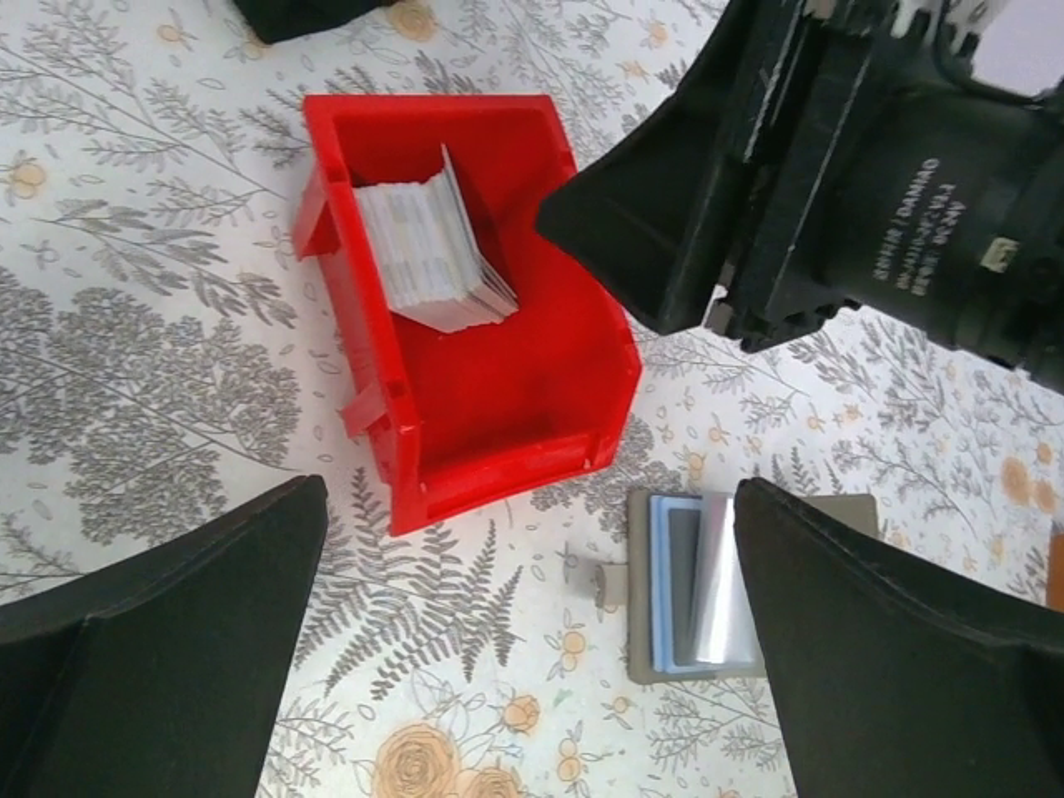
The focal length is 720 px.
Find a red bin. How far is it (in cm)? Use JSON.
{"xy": [487, 408], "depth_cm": 37.4}
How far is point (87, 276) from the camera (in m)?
0.301
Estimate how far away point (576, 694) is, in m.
0.365
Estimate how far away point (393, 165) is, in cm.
32.5
